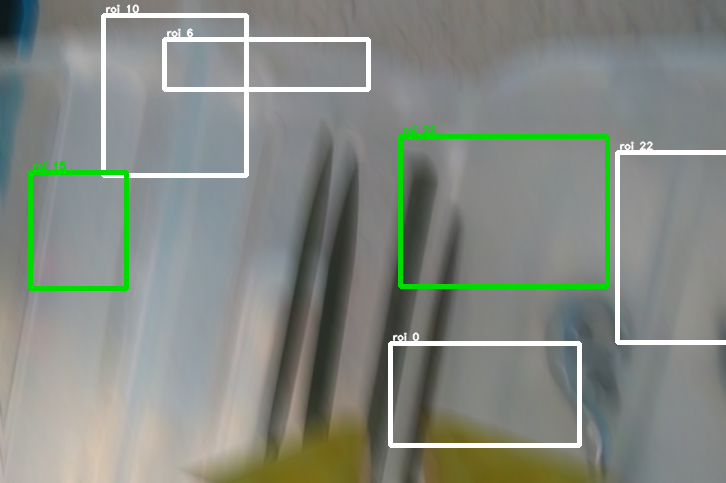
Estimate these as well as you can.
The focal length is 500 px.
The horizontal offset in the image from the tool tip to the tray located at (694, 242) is 9.5 cm to the right.
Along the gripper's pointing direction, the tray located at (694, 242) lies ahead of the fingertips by 7.4 cm.
